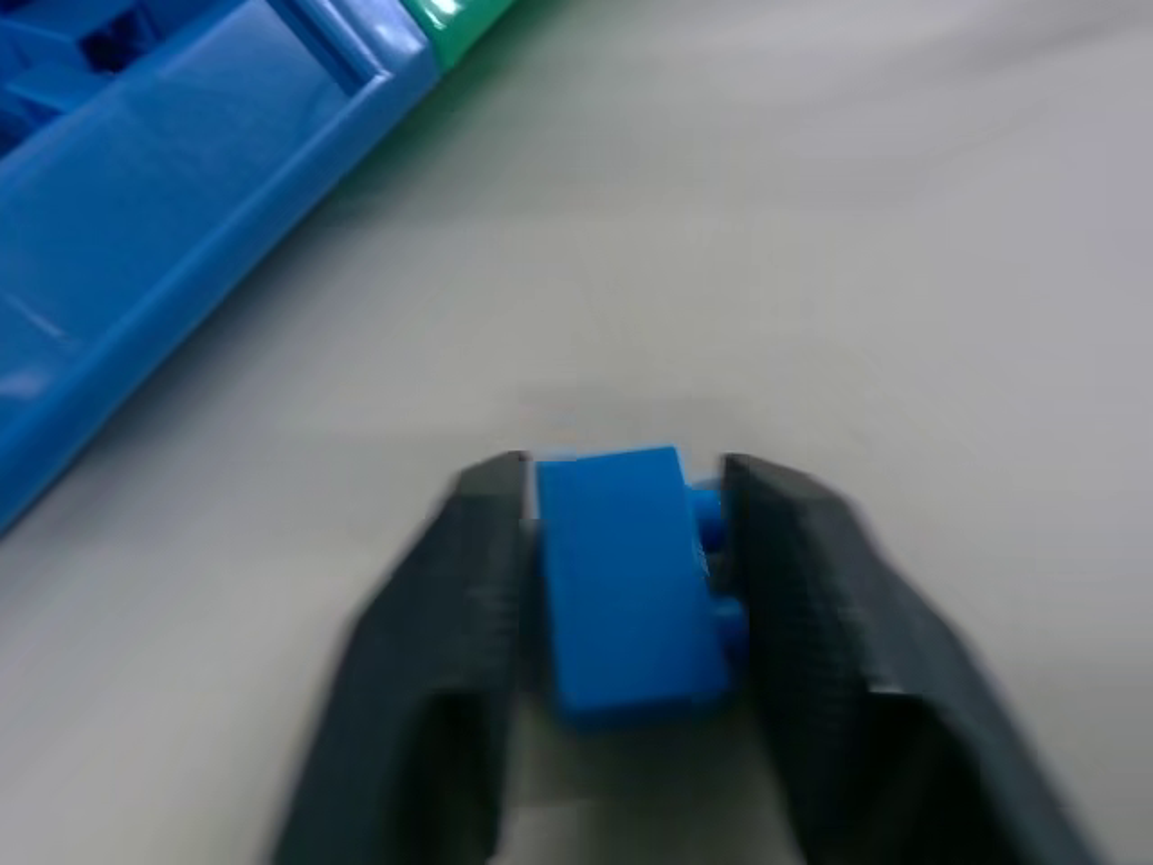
**Camera distance of the small blue block (centimeters)?**
Approximately 8.2 centimetres.

**I'm curious how wide the small blue block is. (Unit: centimeters)**
Approximately 1.9 centimetres.

**How big is the small blue block along its longest side (centimeters)?**
Approximately 3.1 centimetres.

